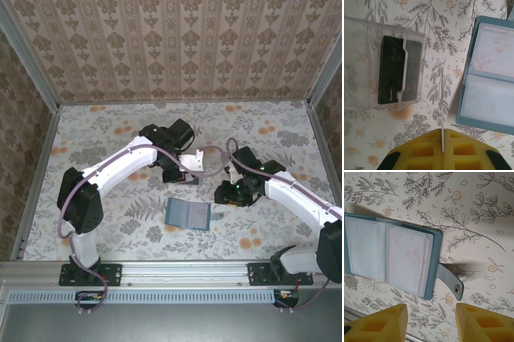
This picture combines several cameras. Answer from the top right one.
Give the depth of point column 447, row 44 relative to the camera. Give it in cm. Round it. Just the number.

20

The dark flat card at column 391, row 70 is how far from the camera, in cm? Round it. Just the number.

18

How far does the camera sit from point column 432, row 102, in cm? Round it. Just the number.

22

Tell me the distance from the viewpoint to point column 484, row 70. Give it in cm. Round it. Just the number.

19

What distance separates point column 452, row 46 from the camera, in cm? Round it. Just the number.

20

